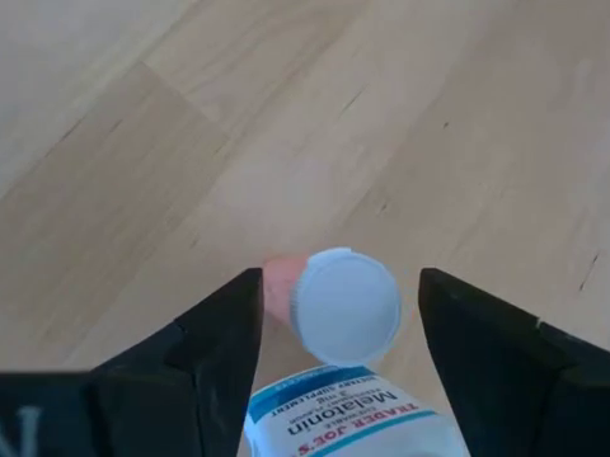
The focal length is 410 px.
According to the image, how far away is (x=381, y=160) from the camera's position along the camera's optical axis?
0.167 m

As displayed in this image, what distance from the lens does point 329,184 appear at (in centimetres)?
16.0

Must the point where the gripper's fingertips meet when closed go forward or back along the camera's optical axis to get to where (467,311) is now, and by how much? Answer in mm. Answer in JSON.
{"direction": "back", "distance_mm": 26}

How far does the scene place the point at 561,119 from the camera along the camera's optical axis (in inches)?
7.83

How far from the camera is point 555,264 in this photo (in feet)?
0.624

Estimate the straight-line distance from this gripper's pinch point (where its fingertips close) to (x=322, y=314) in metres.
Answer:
0.018

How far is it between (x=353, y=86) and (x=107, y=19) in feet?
0.306

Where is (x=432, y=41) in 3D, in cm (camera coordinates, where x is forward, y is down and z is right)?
(18.0, -8.3, 5.6)

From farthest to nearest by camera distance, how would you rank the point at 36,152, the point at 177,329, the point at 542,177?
the point at 542,177, the point at 36,152, the point at 177,329

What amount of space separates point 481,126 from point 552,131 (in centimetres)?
4.2

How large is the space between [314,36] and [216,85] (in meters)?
0.046

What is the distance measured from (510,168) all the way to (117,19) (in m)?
0.172

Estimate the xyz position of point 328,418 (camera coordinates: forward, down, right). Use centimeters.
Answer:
(10.9, 5.1, 0.6)

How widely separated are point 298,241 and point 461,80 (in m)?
0.106

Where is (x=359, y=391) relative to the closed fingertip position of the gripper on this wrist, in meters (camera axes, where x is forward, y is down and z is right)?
(0.013, 0.031, 0.006)

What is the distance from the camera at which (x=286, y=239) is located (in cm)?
15.3

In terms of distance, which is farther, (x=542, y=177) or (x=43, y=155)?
(x=542, y=177)

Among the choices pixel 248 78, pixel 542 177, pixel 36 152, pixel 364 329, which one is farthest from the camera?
pixel 542 177

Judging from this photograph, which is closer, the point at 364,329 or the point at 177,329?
the point at 177,329

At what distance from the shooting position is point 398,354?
0.163m

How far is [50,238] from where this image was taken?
13.0cm

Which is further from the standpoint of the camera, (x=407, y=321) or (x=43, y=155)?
(x=407, y=321)

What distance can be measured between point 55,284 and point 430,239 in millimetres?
139

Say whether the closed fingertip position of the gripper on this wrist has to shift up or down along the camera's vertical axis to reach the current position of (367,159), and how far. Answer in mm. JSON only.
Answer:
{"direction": "up", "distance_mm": 46}

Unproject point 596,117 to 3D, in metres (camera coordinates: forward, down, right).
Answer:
(0.206, -0.057, 0.148)

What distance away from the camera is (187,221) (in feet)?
0.469

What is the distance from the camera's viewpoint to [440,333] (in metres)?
0.095
